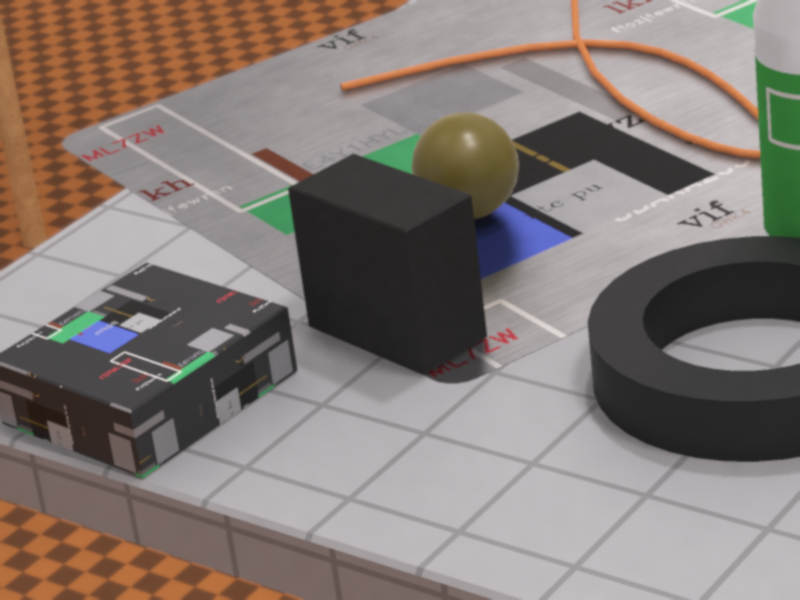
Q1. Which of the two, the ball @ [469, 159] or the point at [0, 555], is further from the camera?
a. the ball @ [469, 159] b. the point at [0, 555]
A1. b

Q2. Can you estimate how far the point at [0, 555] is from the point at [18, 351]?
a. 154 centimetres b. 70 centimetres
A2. a

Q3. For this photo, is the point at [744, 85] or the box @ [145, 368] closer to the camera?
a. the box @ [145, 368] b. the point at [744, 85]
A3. a

